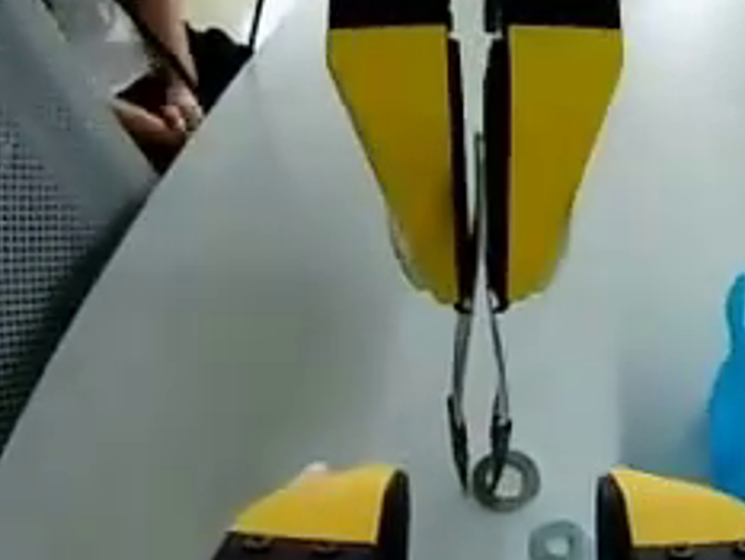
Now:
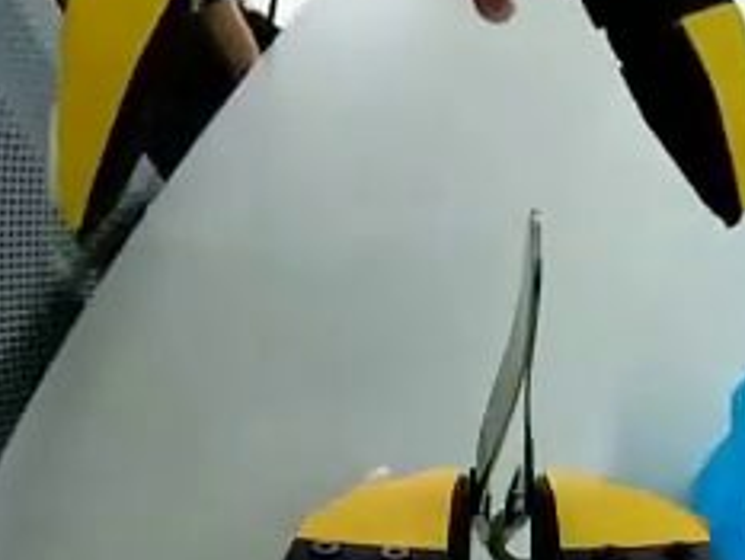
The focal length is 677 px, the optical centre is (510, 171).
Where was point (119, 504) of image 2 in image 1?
[128, 481]
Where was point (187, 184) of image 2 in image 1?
[173, 191]
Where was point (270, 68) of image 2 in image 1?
[252, 83]
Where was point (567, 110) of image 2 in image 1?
hidden
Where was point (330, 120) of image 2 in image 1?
[319, 112]
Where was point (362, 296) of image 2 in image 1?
[359, 264]
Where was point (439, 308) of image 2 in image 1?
hidden
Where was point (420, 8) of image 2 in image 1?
hidden
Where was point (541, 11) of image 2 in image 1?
out of view
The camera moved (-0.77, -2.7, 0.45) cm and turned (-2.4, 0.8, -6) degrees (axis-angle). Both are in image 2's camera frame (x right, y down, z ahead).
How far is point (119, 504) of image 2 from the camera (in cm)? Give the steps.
Same point in image 1: (128, 481)
Lens distortion: too large to triangulate
Depth: about 16.2 cm
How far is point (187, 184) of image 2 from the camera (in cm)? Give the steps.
Same point in image 1: (173, 191)
Lens distortion: too large to triangulate
Depth: about 26.7 cm
